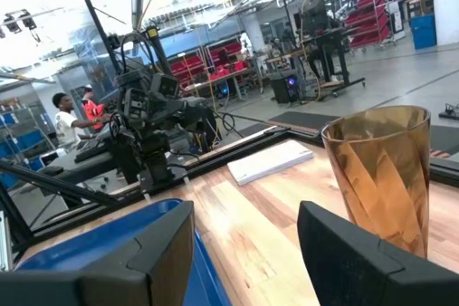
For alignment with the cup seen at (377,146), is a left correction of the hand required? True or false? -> False.
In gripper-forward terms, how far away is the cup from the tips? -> 13.1cm.
